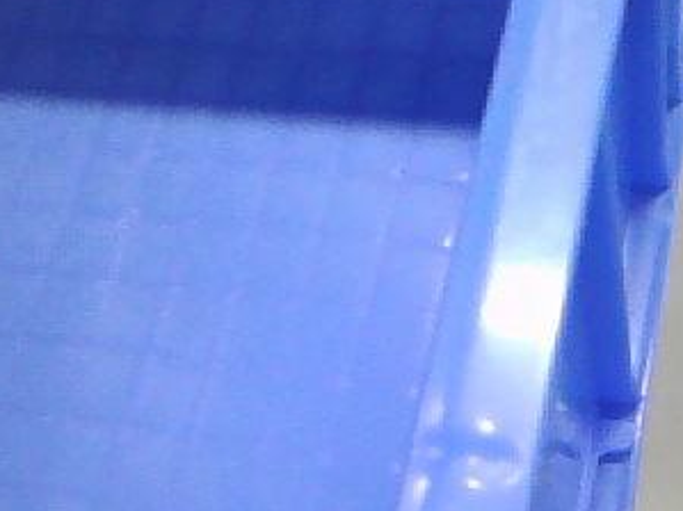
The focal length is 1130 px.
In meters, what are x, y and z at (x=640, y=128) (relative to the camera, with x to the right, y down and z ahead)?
(0.096, -0.041, 0.357)

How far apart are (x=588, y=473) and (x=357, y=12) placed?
167mm

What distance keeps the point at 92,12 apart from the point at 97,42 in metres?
0.013

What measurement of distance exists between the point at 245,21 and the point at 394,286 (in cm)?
11.9

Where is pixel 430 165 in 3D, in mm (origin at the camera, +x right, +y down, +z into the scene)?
(27, -27, 339)

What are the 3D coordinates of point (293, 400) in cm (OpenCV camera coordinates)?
(-1.3, 4.0, 31.1)

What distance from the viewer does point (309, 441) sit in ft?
0.998

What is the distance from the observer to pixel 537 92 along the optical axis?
0.400ft

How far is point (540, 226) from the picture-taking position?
4.49 inches

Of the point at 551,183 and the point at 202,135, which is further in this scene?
the point at 202,135

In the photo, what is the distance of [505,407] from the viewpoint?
0.106 meters

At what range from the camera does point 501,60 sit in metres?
0.131

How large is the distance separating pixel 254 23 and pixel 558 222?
28.5 cm

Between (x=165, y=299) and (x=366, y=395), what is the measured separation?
0.073m

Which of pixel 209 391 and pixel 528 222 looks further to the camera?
pixel 209 391

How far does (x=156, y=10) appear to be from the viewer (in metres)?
0.398

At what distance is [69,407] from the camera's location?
0.329 m

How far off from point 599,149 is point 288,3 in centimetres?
25.7

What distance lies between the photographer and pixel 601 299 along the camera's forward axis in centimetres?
30.1

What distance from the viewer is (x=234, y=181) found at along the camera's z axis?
1.169 ft

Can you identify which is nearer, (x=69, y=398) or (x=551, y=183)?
(x=551, y=183)
